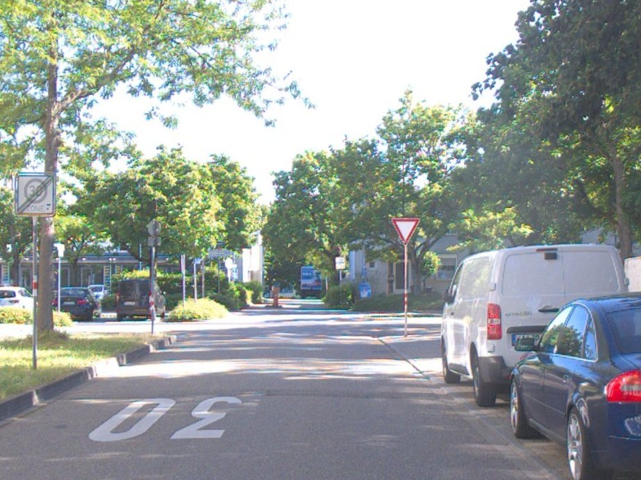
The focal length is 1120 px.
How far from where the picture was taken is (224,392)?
15.7 m

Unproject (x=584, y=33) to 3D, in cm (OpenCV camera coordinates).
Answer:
(167, -124, 712)

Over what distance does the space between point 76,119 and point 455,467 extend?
19.7 metres

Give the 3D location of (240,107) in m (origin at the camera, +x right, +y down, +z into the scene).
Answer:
(-2.00, -3.17, 28.40)

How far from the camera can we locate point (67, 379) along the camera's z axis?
54.3 feet

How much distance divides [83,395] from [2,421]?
9.07ft

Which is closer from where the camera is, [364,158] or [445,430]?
[445,430]

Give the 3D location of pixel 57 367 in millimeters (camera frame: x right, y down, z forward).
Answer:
(-4237, 1959, 18089)

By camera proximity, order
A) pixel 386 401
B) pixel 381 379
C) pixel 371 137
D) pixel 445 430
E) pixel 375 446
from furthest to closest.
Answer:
pixel 371 137
pixel 381 379
pixel 386 401
pixel 445 430
pixel 375 446

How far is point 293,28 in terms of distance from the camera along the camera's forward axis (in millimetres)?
25862

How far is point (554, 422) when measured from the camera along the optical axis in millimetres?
9803

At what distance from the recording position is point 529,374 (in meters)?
10.9

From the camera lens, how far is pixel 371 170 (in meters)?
58.7

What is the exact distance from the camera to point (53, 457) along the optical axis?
399 inches

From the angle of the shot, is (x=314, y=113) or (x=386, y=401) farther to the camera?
(x=314, y=113)

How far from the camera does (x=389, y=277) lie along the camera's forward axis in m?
69.6

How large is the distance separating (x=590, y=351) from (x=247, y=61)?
18477 mm

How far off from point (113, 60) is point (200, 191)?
2518 cm

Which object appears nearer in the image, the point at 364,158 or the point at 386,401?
the point at 386,401

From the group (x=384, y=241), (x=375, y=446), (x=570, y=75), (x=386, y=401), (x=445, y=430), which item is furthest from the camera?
(x=384, y=241)

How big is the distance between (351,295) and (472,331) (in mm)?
53465

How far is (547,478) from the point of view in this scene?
29.5 ft

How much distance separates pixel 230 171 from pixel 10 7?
43.2 m
